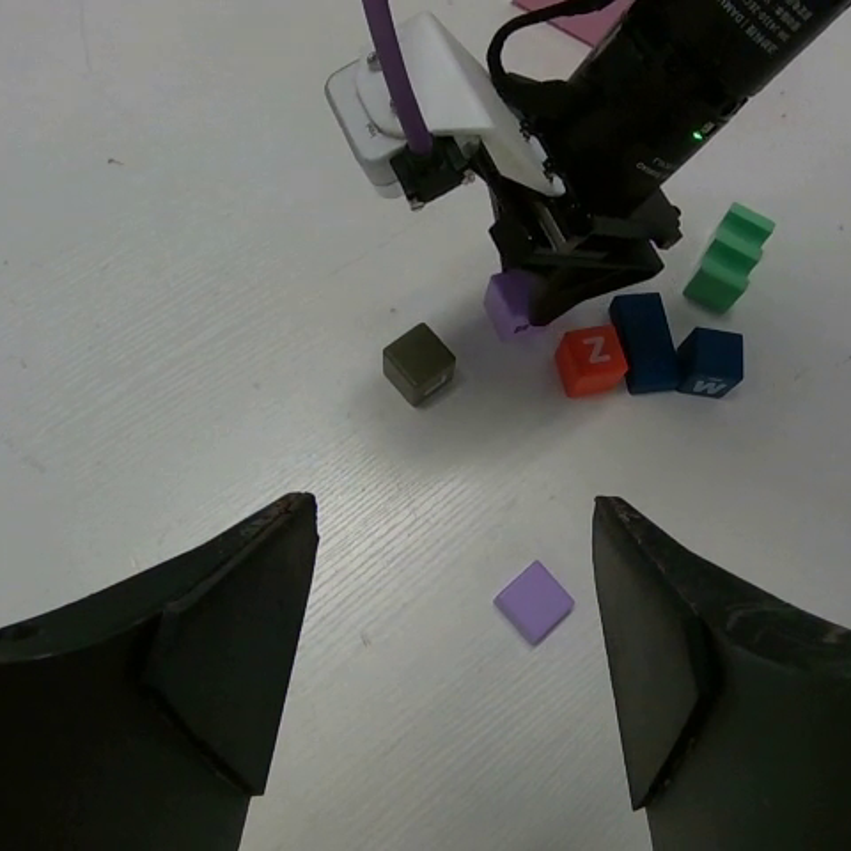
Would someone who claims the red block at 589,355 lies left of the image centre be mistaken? yes
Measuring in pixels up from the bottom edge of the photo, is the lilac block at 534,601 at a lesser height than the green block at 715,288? yes
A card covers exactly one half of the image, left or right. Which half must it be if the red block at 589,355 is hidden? right
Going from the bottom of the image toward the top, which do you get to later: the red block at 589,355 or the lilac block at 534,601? the red block
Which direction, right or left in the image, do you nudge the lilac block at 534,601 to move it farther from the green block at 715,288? left
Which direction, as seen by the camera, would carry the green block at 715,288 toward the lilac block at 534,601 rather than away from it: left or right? left
